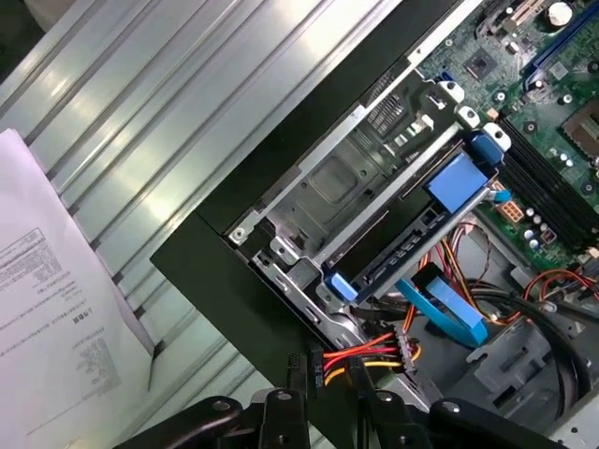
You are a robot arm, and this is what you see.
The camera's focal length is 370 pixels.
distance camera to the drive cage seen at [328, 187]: 13.9 in
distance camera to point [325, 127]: 7.2 in
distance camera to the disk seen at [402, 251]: 8.1 in
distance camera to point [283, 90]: 13.8 in
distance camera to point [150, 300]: 14.5 in
